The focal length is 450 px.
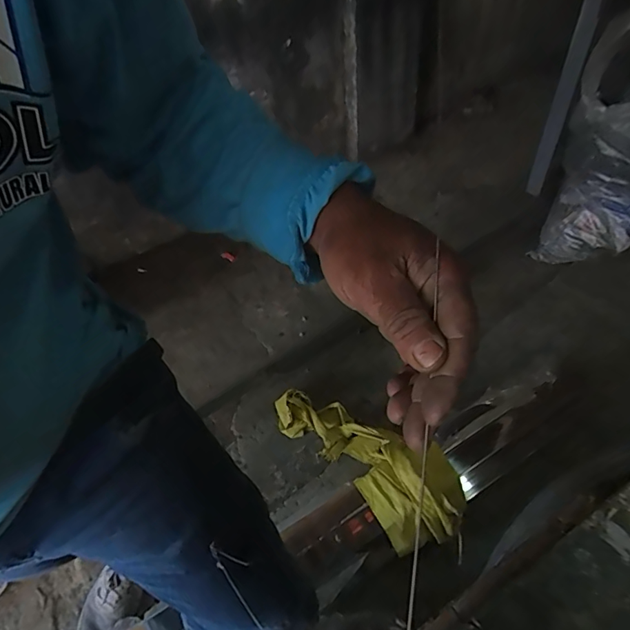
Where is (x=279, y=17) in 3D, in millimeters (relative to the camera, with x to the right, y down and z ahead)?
(-108, -906, 1372)

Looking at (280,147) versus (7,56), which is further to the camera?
(280,147)

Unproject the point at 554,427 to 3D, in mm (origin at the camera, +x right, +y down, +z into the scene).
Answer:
(546, 257, 1027)

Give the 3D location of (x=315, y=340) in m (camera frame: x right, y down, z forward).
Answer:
(0.001, 0.076, 1.318)

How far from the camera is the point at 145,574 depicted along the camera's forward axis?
0.438 metres

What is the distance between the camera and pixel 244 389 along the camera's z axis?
1225mm

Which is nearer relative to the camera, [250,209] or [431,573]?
[250,209]

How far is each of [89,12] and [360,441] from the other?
98.5cm

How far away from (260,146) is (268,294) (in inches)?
46.05

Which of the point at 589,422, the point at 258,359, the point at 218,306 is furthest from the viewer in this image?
the point at 218,306

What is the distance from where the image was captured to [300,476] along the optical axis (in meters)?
1.070

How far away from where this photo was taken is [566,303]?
1.176 meters

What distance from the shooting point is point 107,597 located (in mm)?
895

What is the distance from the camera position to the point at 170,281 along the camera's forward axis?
1.531 metres

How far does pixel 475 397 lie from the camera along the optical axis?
93.4 cm

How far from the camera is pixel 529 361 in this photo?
0.968m

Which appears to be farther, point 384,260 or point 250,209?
point 250,209

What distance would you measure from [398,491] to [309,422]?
33.2 centimetres

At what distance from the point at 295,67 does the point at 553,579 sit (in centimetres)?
157.1

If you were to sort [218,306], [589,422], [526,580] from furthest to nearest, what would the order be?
[218,306] > [589,422] > [526,580]

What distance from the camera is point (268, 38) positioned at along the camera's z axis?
138.5 cm

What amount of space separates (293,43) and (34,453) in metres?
1.485

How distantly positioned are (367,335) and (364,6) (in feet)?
3.447
